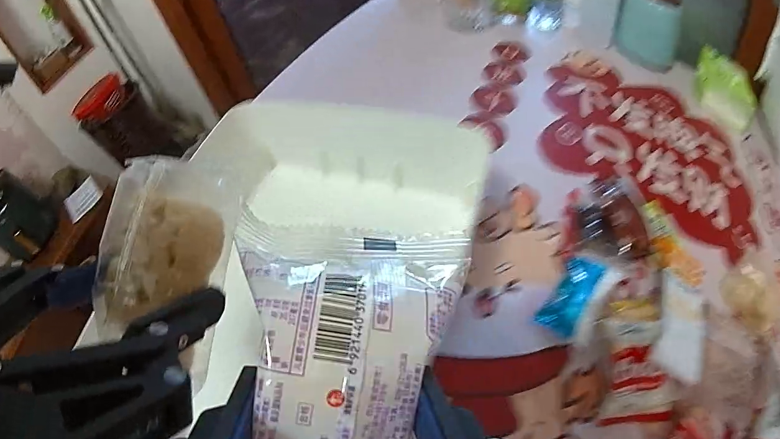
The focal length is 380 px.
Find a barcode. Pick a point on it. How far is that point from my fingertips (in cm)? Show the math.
Where the fingertips would meet: pixel (339, 380), depth ≈ 12.9 cm
Barcode: pixel (335, 324), depth ≈ 10.0 cm
Ahead = object depth - fingertip depth = 10.0 - 12.9 = -2.9 cm
Right of the fingertips ≈ -0.1 cm
Down from the fingertips ≈ -2.4 cm
Distance = sqrt(ahead^2 + right^2 + down^2) = sqrt((-2.9)^2 + (-0.1)^2 + (-2.4)^2) = 3.8 cm
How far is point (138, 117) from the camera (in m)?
1.067
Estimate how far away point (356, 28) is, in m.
0.521
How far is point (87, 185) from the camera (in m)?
1.108
